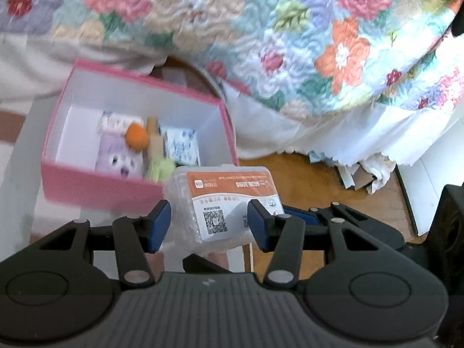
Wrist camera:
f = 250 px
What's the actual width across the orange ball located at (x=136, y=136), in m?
0.043 m or so.

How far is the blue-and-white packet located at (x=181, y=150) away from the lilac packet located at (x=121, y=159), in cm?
Around 13.1 cm, point to point.

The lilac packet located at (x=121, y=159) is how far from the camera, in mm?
The camera is 368 mm from the lilac packet located at (x=121, y=159).

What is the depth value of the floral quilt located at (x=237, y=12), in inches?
It's roughly 13.1 in from the lens.

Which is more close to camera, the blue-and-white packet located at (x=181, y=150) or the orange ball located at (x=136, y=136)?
The orange ball sits closer.

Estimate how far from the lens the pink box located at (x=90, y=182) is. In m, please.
It's 0.271 m away.

